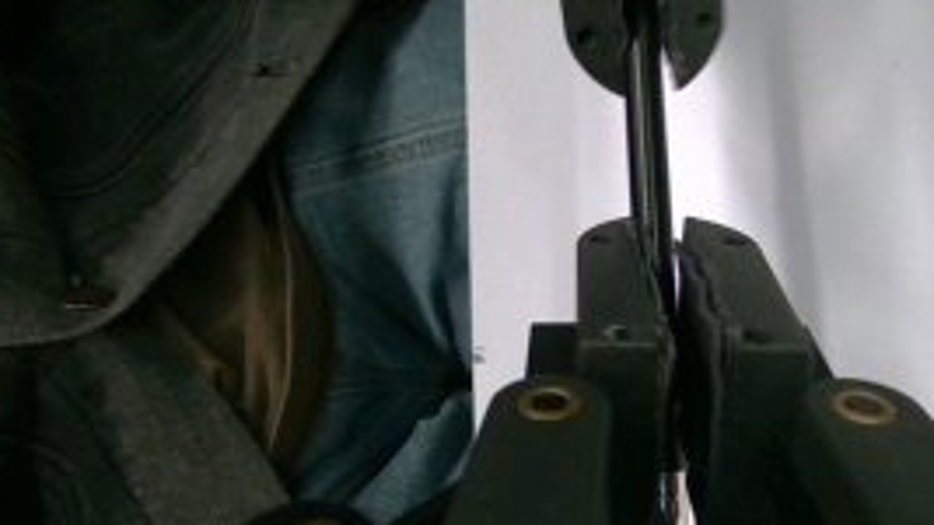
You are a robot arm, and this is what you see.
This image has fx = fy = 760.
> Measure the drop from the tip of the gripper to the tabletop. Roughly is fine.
about 57 millimeters
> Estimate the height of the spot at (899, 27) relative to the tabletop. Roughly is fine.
about 0 millimeters
